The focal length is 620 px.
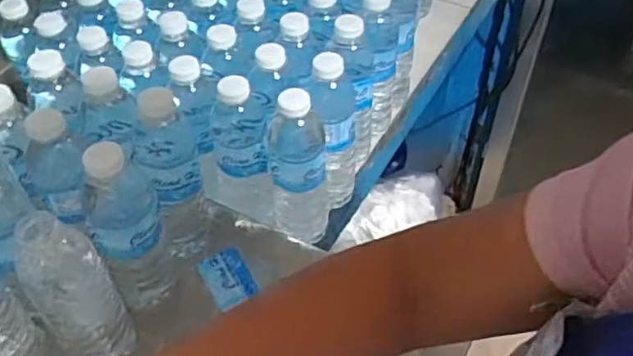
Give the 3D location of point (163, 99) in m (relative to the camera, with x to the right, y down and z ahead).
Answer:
(-0.132, -0.068, 0.528)

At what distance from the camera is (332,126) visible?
65.8 cm

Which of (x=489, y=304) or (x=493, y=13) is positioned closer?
(x=489, y=304)

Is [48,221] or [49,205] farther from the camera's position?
[49,205]

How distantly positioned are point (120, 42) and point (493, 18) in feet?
2.767

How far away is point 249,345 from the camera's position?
0.387m

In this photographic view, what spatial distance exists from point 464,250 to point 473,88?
3.956ft

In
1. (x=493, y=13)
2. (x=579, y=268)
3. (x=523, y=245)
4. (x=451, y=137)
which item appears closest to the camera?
(x=579, y=268)

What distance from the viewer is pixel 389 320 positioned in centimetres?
40.8

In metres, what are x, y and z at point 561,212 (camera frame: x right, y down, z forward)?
(0.130, 0.018, 0.332)

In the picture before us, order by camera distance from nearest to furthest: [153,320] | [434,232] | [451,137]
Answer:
[434,232] → [153,320] → [451,137]

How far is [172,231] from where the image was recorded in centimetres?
66.1

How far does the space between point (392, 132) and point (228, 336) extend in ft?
1.789

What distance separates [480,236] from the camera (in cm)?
39.0

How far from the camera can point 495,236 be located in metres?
0.383

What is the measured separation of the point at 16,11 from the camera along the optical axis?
2.305ft

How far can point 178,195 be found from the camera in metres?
0.583

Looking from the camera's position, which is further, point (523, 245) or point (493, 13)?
point (493, 13)

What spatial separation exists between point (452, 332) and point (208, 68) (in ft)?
1.466

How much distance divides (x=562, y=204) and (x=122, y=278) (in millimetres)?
393

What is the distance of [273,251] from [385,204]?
41.9cm

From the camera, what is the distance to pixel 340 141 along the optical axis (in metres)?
0.670

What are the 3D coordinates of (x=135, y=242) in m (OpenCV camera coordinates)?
(-0.158, 0.056, 0.536)
